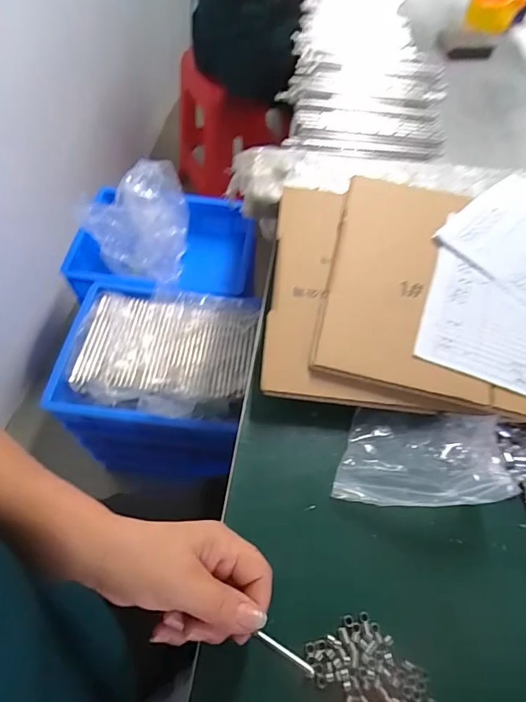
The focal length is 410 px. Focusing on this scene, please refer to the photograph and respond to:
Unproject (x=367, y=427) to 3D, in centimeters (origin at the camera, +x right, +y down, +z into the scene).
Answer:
(9.9, 7.3, 38.9)

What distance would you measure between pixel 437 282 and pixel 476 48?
678 millimetres

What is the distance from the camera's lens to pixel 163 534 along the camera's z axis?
28.4 cm

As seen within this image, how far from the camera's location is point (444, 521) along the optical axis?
1.167 ft

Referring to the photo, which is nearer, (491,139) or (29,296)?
(491,139)

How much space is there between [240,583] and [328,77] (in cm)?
71.8

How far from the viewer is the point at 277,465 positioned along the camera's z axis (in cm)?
37.3

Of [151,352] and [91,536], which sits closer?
[91,536]

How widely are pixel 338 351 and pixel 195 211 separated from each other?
2.749 ft

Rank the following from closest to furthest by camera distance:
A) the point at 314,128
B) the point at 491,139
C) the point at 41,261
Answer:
the point at 314,128
the point at 491,139
the point at 41,261

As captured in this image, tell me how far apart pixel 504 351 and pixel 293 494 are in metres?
0.245

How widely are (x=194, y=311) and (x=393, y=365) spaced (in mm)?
571

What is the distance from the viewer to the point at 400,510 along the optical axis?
35.4 cm

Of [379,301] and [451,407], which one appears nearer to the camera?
[451,407]

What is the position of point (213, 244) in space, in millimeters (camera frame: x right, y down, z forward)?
(-141, -304, 1169)

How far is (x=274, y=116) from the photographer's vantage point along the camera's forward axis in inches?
54.24

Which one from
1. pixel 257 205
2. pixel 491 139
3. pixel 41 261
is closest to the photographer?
pixel 257 205

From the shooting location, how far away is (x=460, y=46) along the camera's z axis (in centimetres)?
80.4

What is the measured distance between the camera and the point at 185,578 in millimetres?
262

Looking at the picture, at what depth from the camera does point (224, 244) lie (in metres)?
1.165

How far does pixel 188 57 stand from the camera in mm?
1371

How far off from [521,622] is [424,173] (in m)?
0.518

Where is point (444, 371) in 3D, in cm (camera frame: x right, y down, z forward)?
(17.1, 1.9, 38.5)
